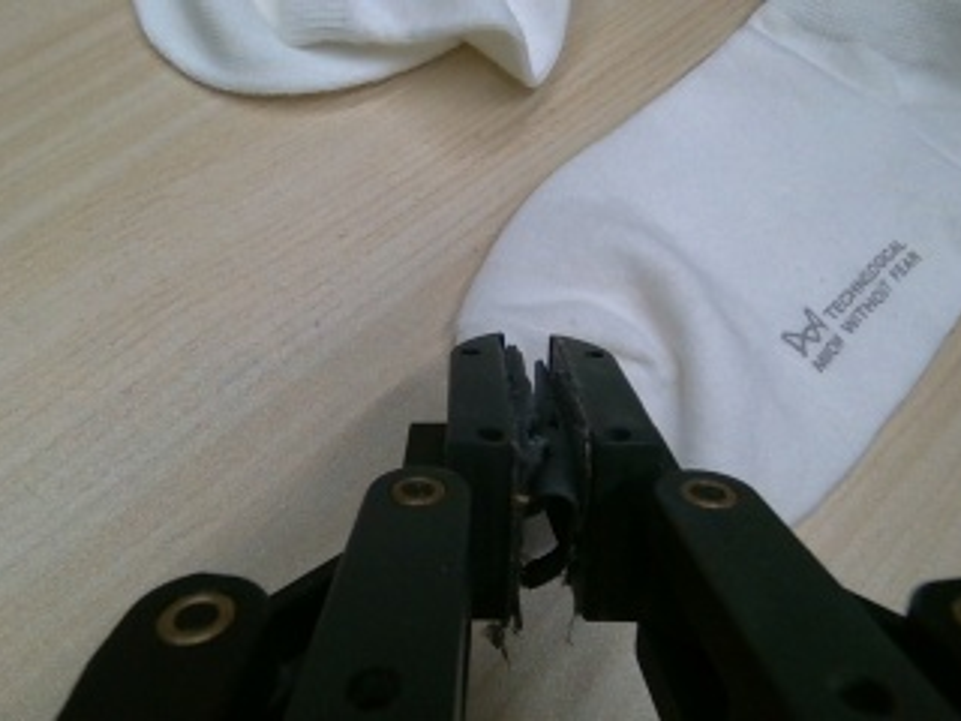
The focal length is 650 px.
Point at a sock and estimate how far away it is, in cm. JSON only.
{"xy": [764, 244], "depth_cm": 14.1}
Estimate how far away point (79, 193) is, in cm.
12.0
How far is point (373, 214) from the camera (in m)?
0.13
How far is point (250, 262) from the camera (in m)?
0.12
